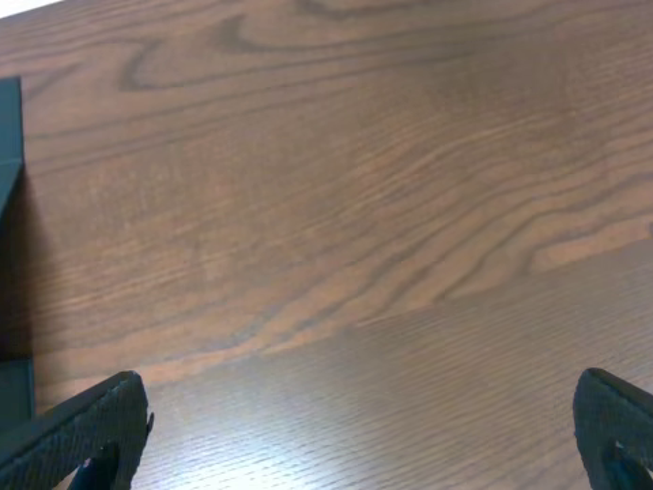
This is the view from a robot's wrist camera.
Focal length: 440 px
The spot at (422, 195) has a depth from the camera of 35.4 centimeters.
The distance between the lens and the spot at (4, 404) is 33.8 centimeters.
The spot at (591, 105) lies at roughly 34.9 centimeters from the camera.
